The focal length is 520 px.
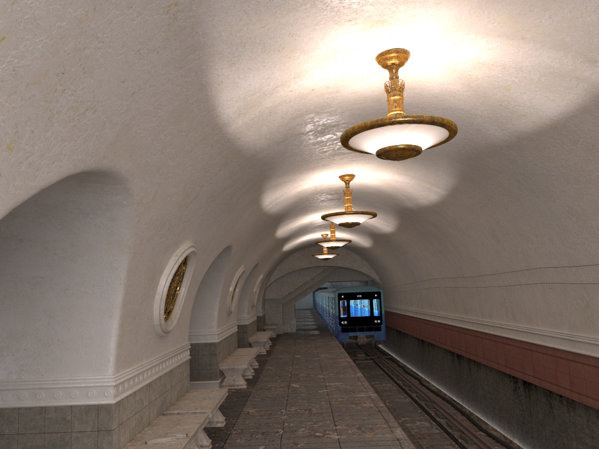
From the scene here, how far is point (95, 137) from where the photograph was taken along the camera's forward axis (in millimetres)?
3187

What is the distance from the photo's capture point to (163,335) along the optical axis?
6.45m

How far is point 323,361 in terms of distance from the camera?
14.6 m

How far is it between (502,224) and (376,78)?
13.8ft

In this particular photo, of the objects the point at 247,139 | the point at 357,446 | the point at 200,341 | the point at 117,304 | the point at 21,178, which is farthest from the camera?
the point at 200,341

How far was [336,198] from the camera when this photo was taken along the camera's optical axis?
11.7 m

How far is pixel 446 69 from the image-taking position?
16.0 ft

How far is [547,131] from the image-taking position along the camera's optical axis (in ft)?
17.5

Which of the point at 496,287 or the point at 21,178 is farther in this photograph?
the point at 496,287

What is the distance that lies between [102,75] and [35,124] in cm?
45

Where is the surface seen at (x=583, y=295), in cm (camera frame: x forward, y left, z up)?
(681, -373, -93)

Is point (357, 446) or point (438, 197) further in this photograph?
point (438, 197)

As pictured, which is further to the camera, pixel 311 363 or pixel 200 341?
pixel 311 363

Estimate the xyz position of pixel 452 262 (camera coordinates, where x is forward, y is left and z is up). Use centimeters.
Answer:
(1182, -349, -86)

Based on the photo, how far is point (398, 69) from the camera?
181 inches

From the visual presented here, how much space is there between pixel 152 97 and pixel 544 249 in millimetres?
6116

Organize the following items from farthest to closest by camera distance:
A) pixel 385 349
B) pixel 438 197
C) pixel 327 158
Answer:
pixel 385 349 → pixel 438 197 → pixel 327 158

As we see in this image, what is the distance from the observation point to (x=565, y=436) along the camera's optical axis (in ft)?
25.6

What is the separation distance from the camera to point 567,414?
25.2ft

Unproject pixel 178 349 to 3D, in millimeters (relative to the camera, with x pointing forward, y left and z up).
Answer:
(7467, 1739, -1798)

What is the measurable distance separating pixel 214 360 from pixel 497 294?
580 centimetres

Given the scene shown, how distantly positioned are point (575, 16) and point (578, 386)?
17.8 feet

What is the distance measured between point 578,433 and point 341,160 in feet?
17.3
